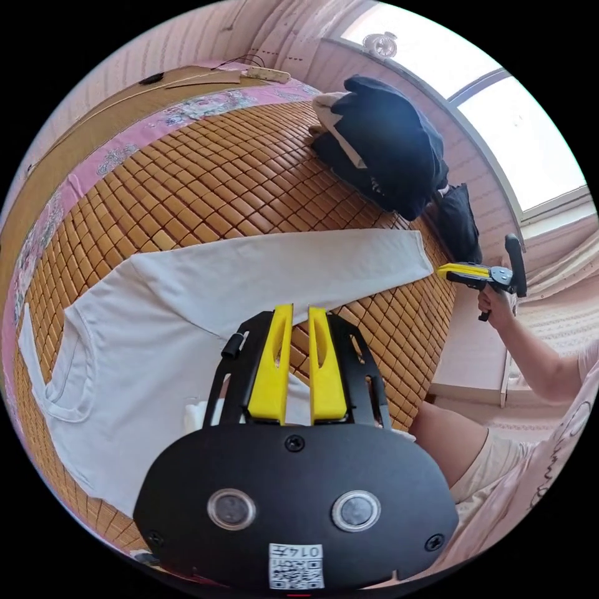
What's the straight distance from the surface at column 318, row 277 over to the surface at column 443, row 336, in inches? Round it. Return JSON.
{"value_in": 18}
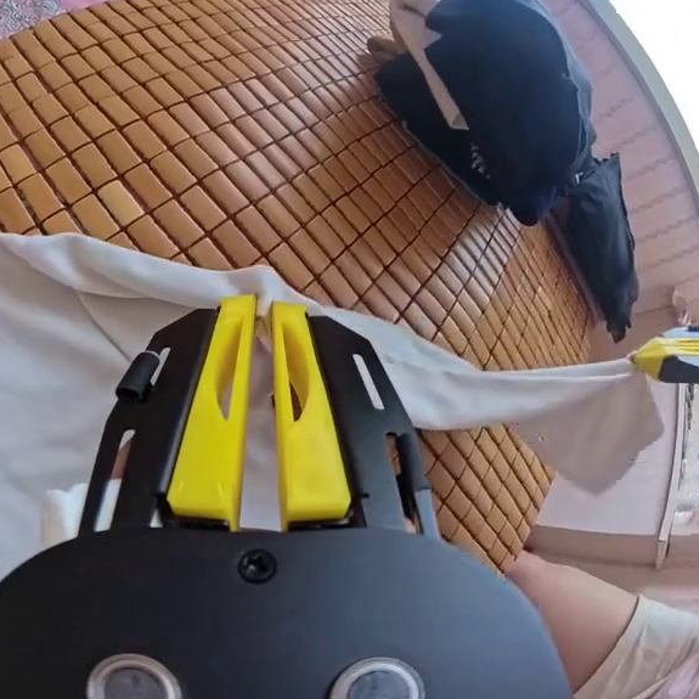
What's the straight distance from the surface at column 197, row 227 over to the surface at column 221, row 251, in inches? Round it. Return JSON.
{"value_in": 1}
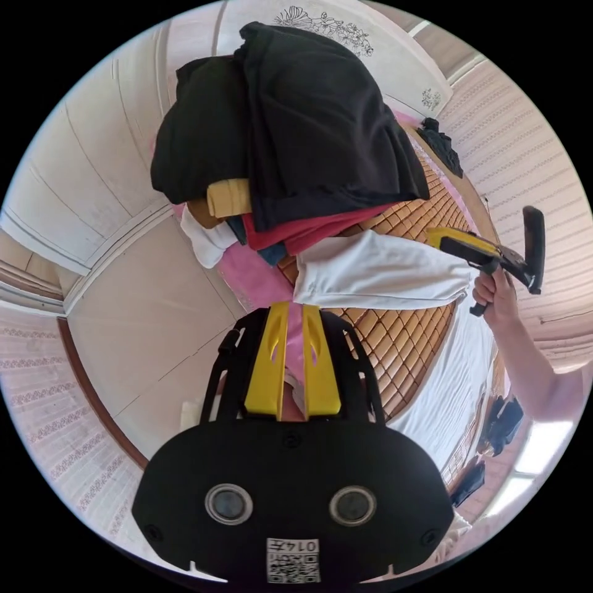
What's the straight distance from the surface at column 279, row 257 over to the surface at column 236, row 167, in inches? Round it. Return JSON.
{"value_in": 4}
